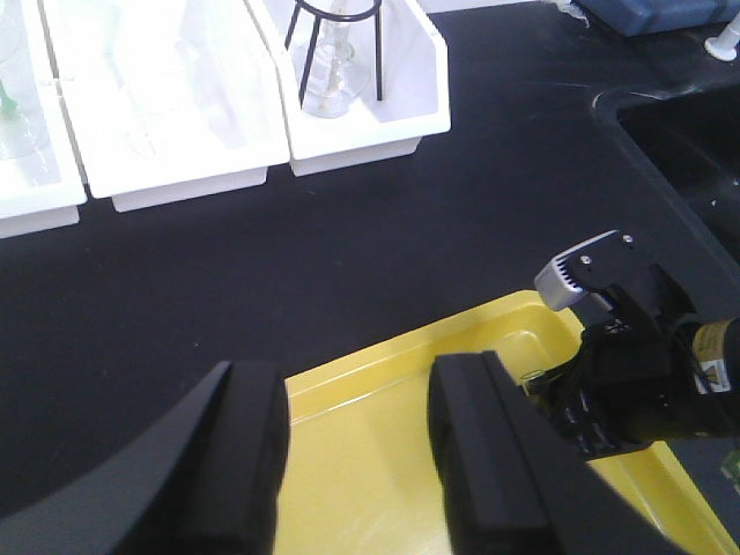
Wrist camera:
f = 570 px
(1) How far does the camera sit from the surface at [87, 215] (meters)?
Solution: Somewhere near 0.483 meters.
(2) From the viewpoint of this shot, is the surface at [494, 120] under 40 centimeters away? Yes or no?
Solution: no
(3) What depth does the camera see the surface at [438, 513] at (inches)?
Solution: Roughly 15.7 inches.
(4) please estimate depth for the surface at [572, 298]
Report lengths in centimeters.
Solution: 31.1 centimeters.
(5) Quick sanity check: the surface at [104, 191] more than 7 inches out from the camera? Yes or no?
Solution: yes
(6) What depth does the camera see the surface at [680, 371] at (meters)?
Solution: It's about 0.291 meters away.
